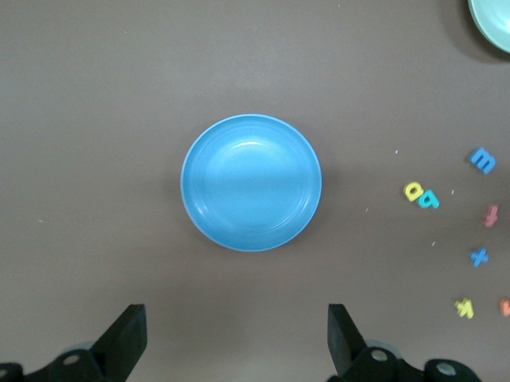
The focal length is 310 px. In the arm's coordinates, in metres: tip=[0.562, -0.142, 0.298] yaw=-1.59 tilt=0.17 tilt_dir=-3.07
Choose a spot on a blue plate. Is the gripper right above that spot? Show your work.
Blue plate: pixel (252, 179)
Where the gripper would land: (246, 184)
Offset right in the picture ≈ 0.009 m
Offset up in the picture ≈ 0.008 m
Picture right, in the arm's axes = (cos(yaw), sin(yaw)) = (cos(-1.59), sin(-1.59)) = (-0.019, -1.000)
Picture up, in the arm's axes = (-sin(yaw), cos(yaw)) = (1.000, -0.019)
Move = offset right × picture right + offset up × picture up = 0.009 × (-0.019, -1.000) + 0.008 × (1.000, -0.019) = (0.008, -0.009) m
Goal = tip + move = (0.562, -0.142) + (0.008, -0.009) = (0.570, -0.151) m
Length of the move = √(0.008² + (-0.009)²) = 0.012 m
Lined up (within 0.02 m)? 0.012 < 0.02, so yes
